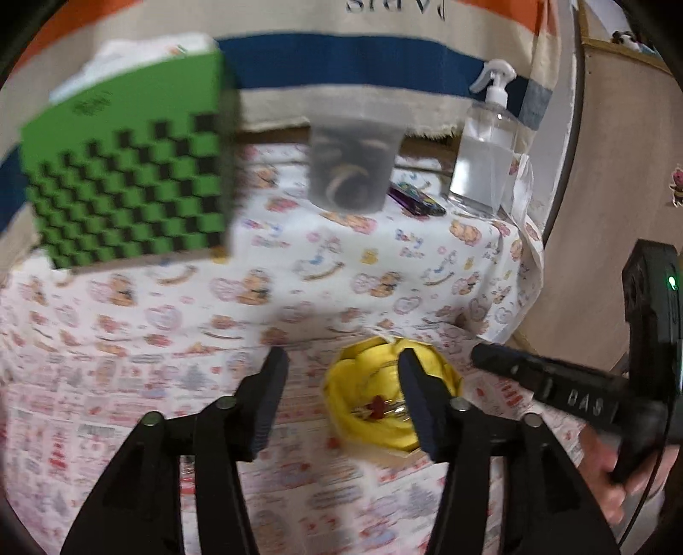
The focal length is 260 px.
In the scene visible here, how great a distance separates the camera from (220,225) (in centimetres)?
15.9

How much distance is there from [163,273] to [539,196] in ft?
1.589

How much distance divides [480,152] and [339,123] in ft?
0.633

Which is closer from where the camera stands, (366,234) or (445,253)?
(366,234)

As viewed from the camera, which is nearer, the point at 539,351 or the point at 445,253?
the point at 445,253

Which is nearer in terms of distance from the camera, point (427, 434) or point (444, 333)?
point (427, 434)

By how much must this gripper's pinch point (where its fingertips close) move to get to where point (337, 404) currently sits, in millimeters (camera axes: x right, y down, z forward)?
(-2, 61, 65)

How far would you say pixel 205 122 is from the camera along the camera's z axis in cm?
11.3

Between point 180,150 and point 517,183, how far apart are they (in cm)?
36.7

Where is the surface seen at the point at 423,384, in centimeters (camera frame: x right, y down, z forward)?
(3.1, 3.7, 8.9)

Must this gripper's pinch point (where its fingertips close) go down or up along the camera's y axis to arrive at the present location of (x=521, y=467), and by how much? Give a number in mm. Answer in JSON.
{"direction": "down", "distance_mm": 17}

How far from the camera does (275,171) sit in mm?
270

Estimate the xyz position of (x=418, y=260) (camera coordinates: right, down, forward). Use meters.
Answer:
(0.078, -0.024, 0.253)

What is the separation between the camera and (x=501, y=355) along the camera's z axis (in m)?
0.146

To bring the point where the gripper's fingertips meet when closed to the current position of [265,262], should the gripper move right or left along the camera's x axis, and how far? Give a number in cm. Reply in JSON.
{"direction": "left", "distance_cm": 6.2}

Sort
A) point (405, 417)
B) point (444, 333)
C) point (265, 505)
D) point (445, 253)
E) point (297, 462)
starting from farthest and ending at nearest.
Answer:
point (444, 333) > point (445, 253) > point (405, 417) > point (297, 462) > point (265, 505)

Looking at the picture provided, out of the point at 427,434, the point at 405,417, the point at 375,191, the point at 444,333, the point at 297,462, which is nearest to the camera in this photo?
the point at 427,434

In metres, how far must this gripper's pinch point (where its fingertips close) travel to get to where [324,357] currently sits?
0.151

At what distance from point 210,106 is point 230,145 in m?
0.080

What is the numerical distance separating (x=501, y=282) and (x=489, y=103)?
0.249 meters

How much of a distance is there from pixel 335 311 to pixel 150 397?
219 mm

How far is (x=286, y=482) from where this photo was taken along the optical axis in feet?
0.534

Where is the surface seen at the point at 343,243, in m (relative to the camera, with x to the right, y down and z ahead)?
(0.003, -0.036, 0.226)

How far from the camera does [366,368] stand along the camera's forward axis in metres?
0.249

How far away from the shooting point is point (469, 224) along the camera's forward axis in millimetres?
259

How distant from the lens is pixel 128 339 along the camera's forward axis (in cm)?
21.0

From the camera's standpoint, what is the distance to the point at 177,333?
0.229 metres
